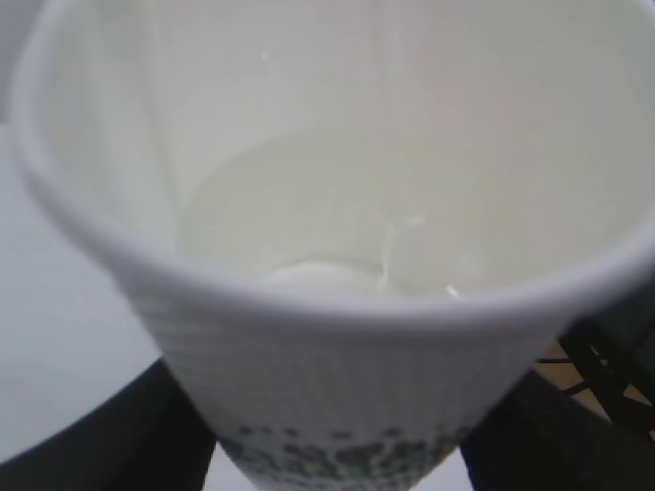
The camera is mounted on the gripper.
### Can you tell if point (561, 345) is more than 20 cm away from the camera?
Yes.

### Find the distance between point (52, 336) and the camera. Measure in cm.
About 39.0 cm from the camera.

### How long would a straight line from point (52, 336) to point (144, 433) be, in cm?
roughly 36.9 cm

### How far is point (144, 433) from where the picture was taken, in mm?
The camera is 74 mm from point (144, 433).

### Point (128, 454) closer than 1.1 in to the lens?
No.

